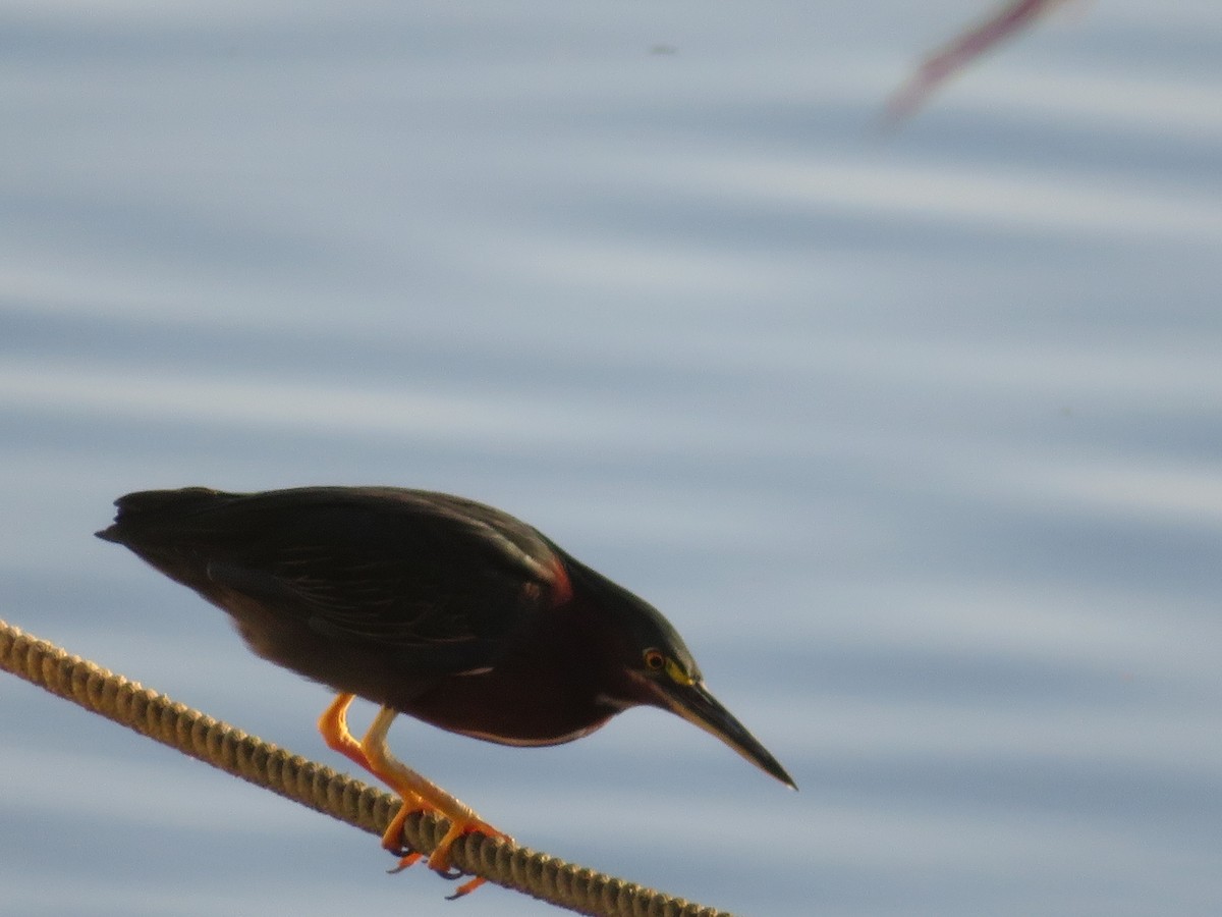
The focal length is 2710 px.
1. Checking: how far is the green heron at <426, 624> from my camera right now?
119 cm
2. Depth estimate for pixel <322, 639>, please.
121 cm
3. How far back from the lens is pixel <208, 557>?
122 cm
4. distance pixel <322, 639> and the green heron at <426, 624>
6 cm
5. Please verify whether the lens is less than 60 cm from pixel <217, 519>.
No
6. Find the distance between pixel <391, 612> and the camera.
120 cm
